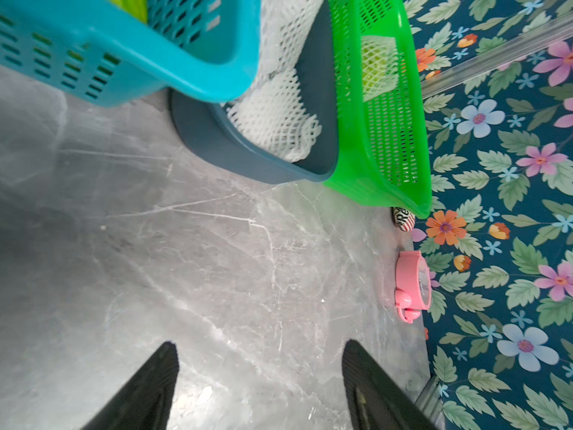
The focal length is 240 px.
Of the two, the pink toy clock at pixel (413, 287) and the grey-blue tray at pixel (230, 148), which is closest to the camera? The grey-blue tray
